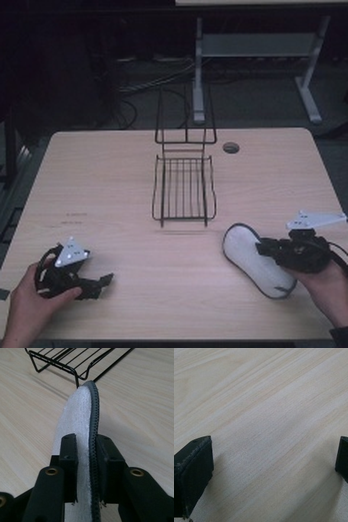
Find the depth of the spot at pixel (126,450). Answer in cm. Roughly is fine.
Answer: 19
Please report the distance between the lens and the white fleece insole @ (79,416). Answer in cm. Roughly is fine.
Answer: 13
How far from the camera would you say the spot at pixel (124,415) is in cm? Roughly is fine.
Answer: 22
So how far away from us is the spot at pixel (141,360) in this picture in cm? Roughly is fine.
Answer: 28
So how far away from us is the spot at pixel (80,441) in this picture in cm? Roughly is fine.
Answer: 11
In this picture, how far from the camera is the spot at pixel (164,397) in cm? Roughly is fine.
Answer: 23
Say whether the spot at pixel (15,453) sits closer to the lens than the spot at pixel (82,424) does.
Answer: no
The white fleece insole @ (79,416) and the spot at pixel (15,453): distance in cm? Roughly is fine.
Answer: 12
